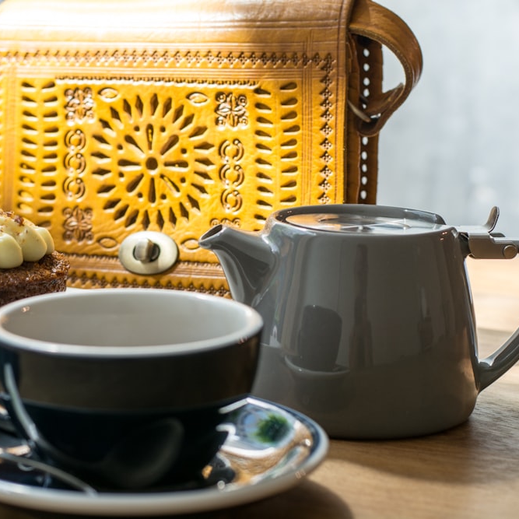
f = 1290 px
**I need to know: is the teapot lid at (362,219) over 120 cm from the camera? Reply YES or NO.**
NO

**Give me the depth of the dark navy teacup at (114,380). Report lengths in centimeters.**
About 43.7 cm

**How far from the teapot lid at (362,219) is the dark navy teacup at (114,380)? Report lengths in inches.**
About 6.5 in

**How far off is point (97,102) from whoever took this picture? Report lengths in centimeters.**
About 74.4 cm

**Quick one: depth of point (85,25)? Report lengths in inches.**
About 29.6 in

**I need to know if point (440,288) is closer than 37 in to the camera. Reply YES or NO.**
YES

